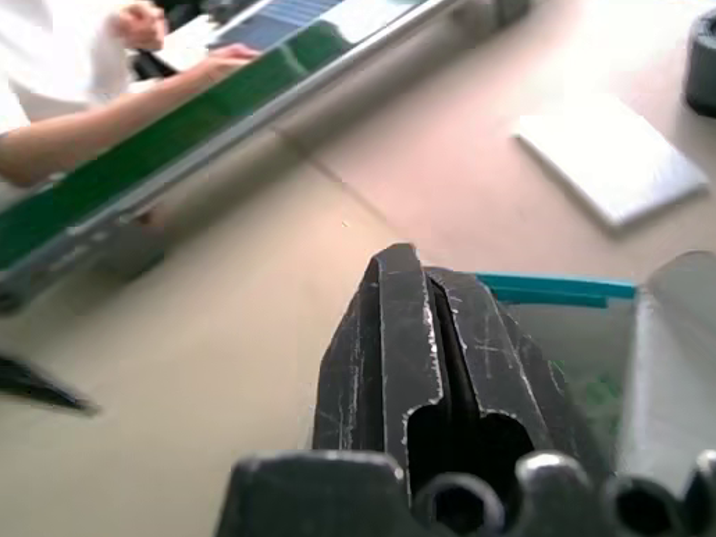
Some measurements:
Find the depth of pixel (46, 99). Maybe 81.0 centimeters.
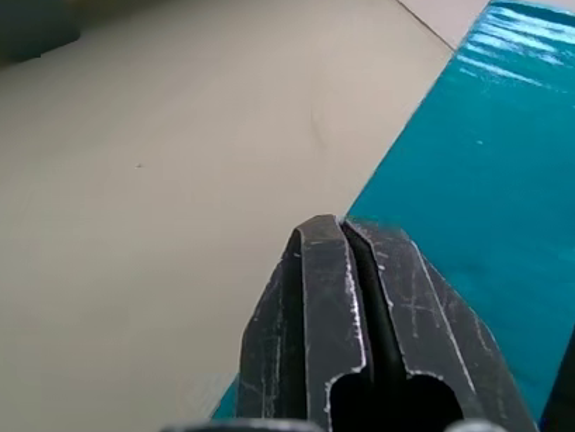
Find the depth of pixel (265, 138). Maybe 24.3 centimeters.
